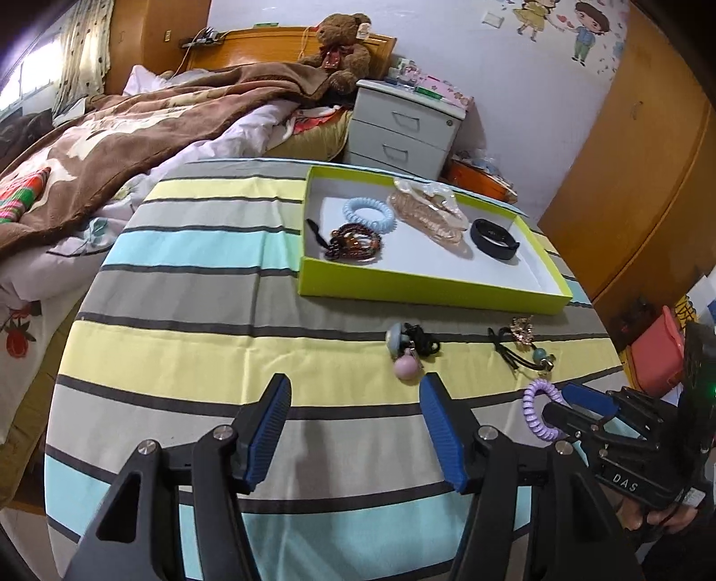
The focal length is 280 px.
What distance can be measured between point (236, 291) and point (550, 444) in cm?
26.2

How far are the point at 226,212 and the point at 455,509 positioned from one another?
0.293 metres

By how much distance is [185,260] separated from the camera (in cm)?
18.5

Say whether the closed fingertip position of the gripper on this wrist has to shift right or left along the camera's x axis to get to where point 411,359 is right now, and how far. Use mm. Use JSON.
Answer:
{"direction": "right", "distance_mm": 35}

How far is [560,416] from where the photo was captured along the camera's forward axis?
0.151 meters

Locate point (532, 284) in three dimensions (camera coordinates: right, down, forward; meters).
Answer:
(0.207, -0.026, 0.271)

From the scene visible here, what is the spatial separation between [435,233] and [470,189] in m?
1.052

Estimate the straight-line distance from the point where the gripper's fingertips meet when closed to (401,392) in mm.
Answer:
46

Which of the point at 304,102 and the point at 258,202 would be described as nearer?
the point at 258,202

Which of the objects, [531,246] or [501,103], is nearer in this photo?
[531,246]

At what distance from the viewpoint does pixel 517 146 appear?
102.6 cm

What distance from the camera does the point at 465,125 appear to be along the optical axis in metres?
1.065

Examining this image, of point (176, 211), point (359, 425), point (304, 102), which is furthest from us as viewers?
point (304, 102)

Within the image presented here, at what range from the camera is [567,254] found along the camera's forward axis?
2.739ft

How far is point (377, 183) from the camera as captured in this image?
0.906 ft

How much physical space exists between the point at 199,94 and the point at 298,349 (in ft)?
3.610

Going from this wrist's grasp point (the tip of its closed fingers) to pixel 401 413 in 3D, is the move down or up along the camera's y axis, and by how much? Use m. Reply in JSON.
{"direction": "down", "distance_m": 0.028}

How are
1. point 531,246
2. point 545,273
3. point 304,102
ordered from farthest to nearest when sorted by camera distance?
point 304,102 → point 531,246 → point 545,273

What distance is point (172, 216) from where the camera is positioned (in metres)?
0.213

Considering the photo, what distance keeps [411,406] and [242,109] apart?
76.3 cm

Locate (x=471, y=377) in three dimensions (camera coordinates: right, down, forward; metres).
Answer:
(0.083, 0.050, 0.179)

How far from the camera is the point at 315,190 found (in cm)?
27.0

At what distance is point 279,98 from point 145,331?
837 mm

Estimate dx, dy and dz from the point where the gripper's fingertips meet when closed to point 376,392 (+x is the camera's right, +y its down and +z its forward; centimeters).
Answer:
(1.3, 1.6, 2.8)

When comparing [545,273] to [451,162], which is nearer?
[545,273]

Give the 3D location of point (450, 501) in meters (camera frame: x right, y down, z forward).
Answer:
(0.055, 0.111, 0.122)

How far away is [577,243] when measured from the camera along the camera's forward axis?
76.5 cm
